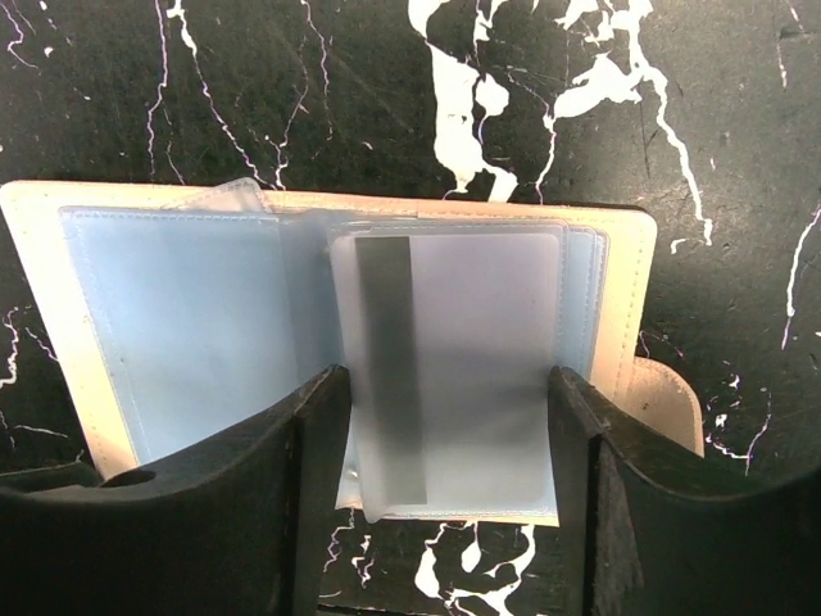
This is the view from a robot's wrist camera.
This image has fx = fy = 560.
Seen from the wrist camera, the beige card holder at (x=32, y=199) is offset from the fingertips by 104 millimetres left.
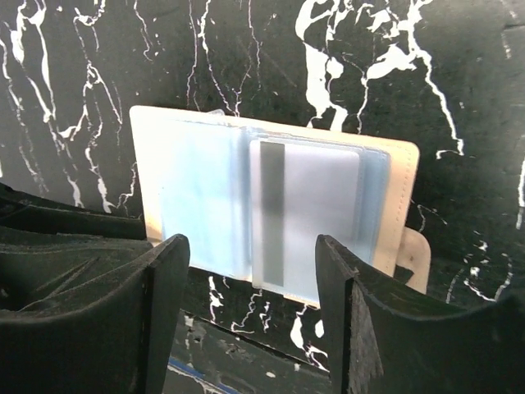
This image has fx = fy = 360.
Seen from the wrist camera, the beige card holder at (x=150, y=118) is offset from the fingertips by 59 millimetres left.
